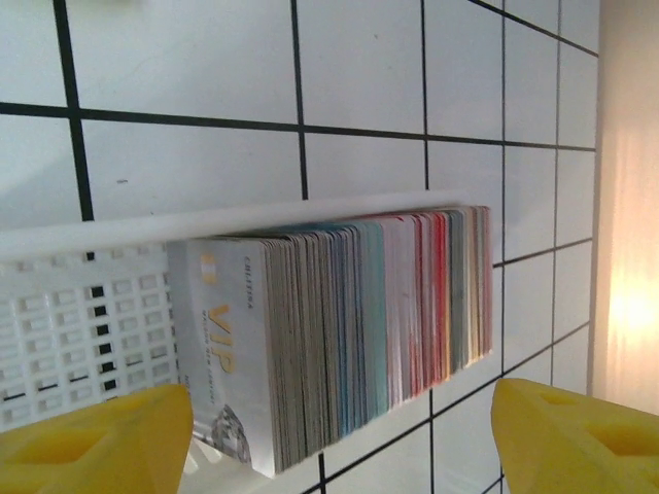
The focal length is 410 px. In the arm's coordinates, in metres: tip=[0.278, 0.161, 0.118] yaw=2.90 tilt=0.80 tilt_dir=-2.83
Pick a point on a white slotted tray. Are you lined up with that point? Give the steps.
White slotted tray: at (88, 339)
Where the gripper would land, going straight down: (189, 328)
Gap right in the picture ≈ -0.033 m
Gap up in the picture ≈ -0.002 m
Picture right, in the arm's axes = (cos(yaw), sin(yaw)) = (cos(2.90), sin(2.90)) = (-0.971, 0.239)
Picture up, in the arm's axes = (-sin(yaw), cos(yaw)) = (-0.239, -0.971)
Move = gap right × picture right + gap up × picture up = -0.033 × (-0.971, 0.239) + (-0.002) × (-0.239, -0.971) = (0.033, -0.006) m
Target = tip + move = (0.278, 0.161) + (0.033, -0.006) = (0.311, 0.155) m
Length of the move = √(0.033² + (-0.006)²) = 0.034 m
Lined up (within 0.02 m)? 0.034 ≥ 0.02, so no
